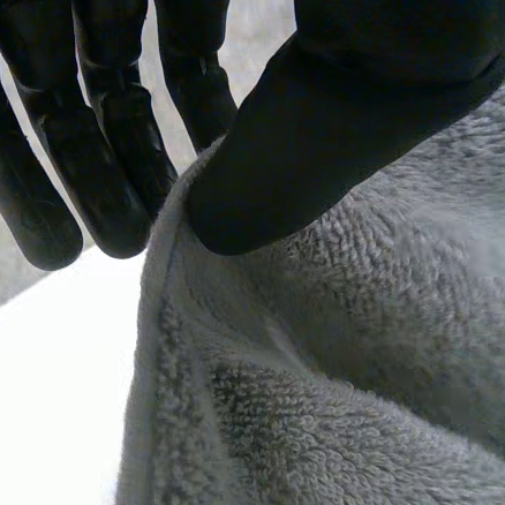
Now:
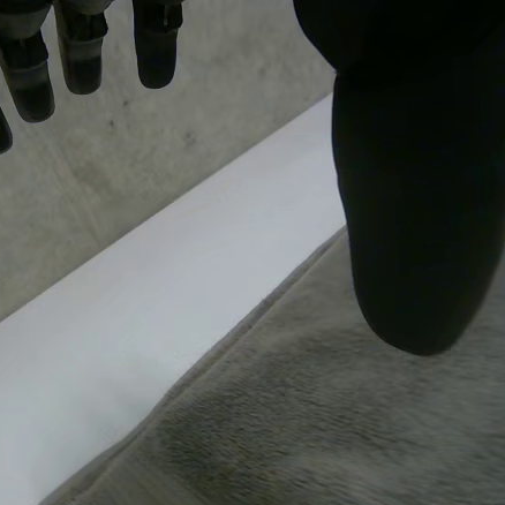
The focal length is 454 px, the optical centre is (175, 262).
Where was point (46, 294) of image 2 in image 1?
[84, 257]
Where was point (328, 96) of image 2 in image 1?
hidden
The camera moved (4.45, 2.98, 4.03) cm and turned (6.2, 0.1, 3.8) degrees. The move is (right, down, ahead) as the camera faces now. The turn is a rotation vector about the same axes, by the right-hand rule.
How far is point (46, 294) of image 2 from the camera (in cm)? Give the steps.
In image 1: (84, 257)
Lens distortion: small
Corrected for the turn = (84, 257) rotated by (-6.2, -0.1, -3.8) degrees = (84, 312)
Disparity in x = 84 − 46 = 38 px
Pixels from centre = 84 − 175 = -91 px
Depth = (focal length × move right − pixels from centre × move ahead) ÷ disparity = (454 × 4.45 − (-91) × 4.03) ÷ 38 = (2020.3 − (-366.73)) ÷ 38 = 2387.03 ÷ 38 = 62.8 cm
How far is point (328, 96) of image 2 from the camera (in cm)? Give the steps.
In image 1: hidden, so can't triangulate
Depth by eye ≈ 88.6 cm
